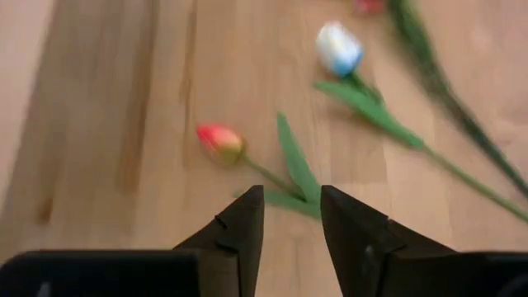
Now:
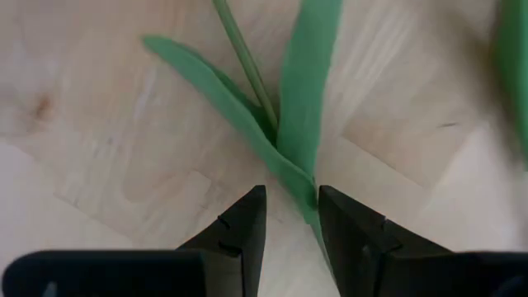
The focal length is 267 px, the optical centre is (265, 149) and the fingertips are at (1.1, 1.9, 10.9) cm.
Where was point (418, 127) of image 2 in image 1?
[360, 160]
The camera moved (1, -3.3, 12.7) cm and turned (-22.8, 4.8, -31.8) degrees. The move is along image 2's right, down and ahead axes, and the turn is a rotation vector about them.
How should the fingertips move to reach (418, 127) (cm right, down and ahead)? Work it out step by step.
Same point in image 1: (360, 160)
Lens distortion: small
Without the rotation = (360, 160) rotated by (22.8, -4.8, 31.8) degrees = (347, 101)
Disparity in x = 347 - 418 = -71 px
Pixels from centre = 347 - 265 = 82 px
Depth = (focal length * move right - pixels from centre * move ahead) / disparity = (267 * 1 - 82 * 12.7) / (-71) = (267 - 1041.4) / (-71) = -774.4 / (-71) = 10.9 cm
Right of the camera = (x - centre x) * depth / focal length = (418 - 265) * 10.9 / 267 = 6.2 cm
Down from the camera = (y - centre y) * depth / focal length = (127 - 149) * 10.9 / 267 = -0.9 cm
Offset = (right, down, depth) - fingertips = (6.2, -0.9, 10.9) - (1.1, 1.9, 10.9) = (5.1, -2.8, 0.0) cm
Would closing now pinch that exact spot? no
